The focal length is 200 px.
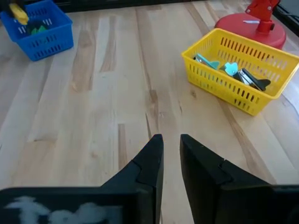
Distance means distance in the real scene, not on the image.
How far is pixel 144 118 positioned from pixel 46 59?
26.4 cm

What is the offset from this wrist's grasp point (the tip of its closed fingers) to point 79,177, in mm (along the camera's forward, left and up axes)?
(147, 102, -63)

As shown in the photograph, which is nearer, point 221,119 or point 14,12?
point 221,119

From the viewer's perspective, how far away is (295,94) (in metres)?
0.325

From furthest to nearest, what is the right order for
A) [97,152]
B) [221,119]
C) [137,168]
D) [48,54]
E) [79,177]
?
1. [48,54]
2. [221,119]
3. [97,152]
4. [79,177]
5. [137,168]

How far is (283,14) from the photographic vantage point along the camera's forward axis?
475 millimetres

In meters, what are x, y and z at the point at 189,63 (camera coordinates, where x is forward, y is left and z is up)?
(0.318, -0.063, 0.077)

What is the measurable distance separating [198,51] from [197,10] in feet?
0.854

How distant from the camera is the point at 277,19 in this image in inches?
19.26

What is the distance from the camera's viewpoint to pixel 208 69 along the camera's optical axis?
0.972 feet

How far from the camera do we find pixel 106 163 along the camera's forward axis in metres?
0.266

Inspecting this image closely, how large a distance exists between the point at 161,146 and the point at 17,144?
11.04 inches

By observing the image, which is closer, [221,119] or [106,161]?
[106,161]

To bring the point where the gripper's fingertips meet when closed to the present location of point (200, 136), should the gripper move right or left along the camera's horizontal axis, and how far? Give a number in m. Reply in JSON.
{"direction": "right", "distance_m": 0.057}

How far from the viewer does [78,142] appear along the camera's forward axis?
28.9 centimetres

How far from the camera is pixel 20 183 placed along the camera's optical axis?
0.255 meters

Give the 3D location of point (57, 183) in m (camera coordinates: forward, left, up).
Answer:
(0.252, 0.113, -0.088)

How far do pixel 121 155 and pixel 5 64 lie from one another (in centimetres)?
33.3

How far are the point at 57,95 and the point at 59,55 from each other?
0.409ft

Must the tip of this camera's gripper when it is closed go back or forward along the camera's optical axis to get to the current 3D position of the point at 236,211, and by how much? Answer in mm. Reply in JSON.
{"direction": "back", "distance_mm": 60}

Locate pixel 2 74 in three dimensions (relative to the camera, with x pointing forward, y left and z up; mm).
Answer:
(397, 282, 71)

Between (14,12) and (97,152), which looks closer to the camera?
(97,152)

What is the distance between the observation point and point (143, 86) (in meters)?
0.356

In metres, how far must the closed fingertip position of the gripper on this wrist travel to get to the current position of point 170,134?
0.182

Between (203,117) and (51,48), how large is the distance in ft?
1.115

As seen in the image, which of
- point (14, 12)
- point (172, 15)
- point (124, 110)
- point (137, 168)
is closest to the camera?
point (137, 168)

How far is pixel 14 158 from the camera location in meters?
0.278
